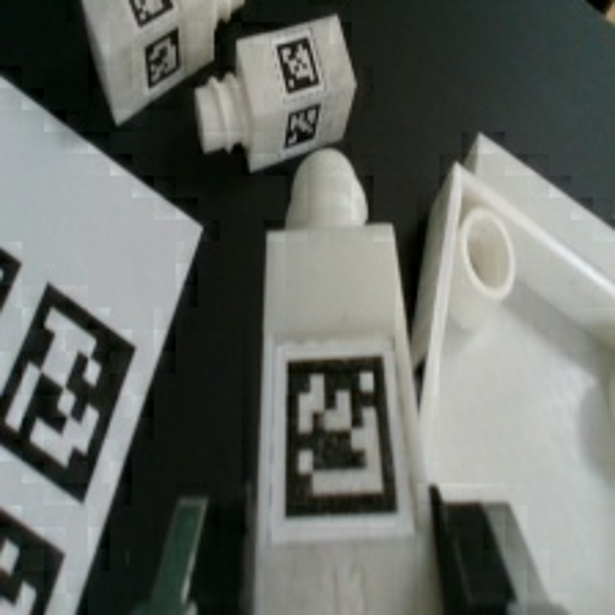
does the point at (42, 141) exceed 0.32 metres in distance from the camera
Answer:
No
